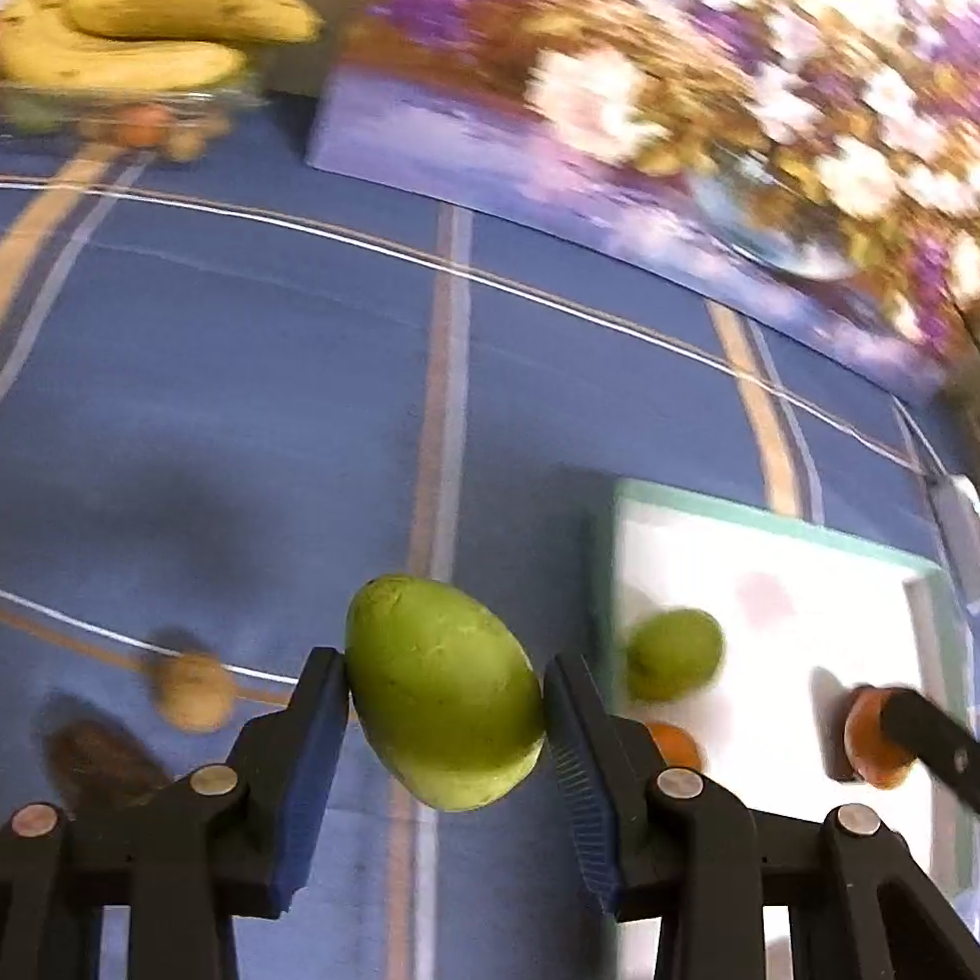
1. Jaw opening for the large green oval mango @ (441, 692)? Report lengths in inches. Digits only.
1.3
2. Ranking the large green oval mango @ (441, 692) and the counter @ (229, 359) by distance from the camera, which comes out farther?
counter
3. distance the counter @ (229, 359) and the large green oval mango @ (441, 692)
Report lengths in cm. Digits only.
19.7
